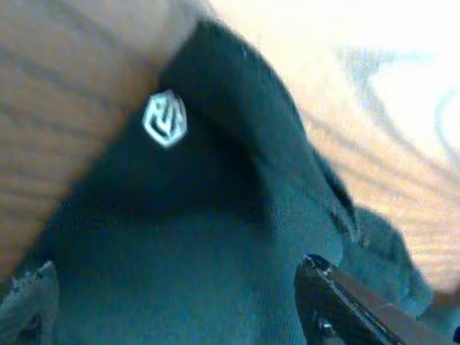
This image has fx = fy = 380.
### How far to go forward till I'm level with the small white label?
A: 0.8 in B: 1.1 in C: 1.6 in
C: 1.6 in

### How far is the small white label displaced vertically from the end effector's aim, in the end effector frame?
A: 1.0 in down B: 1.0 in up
B: 1.0 in up

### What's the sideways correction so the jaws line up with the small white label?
0.1 in left

